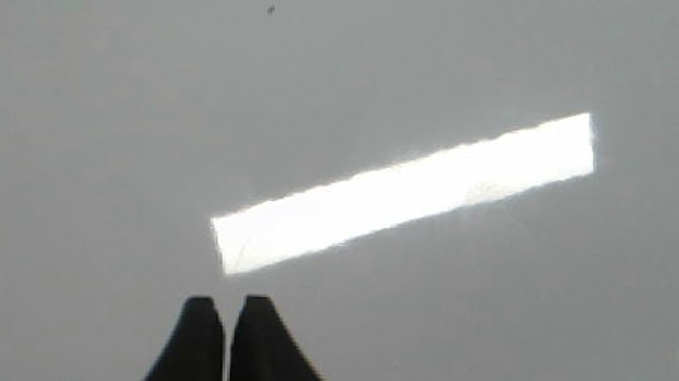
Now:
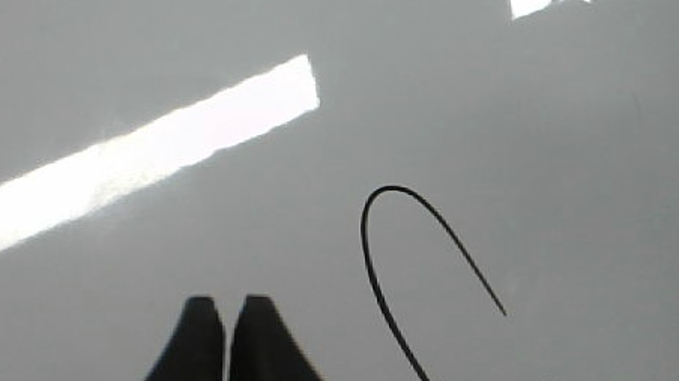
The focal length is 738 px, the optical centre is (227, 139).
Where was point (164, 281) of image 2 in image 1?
[529, 362]
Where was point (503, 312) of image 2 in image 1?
out of view
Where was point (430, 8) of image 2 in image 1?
out of view
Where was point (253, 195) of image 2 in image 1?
[632, 287]
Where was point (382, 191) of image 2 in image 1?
out of view
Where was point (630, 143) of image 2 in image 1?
out of view
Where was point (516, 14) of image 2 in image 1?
out of view
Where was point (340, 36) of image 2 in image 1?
out of view
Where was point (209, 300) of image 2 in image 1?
on the gripper
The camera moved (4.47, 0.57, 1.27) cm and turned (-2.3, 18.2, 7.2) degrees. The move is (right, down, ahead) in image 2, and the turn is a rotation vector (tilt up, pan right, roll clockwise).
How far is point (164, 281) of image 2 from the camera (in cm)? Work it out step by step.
Same point in image 1: (529, 362)
Lens distortion: small
With the camera's turn undone = (529, 362) rotated by (2.3, -18.2, -7.2) degrees = (299, 292)
Disparity in x = 299 − 164 = 135 px
Pixels from centre = 299 − 227 = 72 px
Depth = (focal length × move right − pixels from centre × move ahead) / disparity = (738 × 4.47 − 72 × 1.27) / 135 = (3298.86 − 91.44) / 135 = 3207.42 / 135 = 23.8 cm
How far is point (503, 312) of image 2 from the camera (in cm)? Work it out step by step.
Same point in image 1: out of view, so can't triangulate
Depth by eye ≈ 26.1 cm
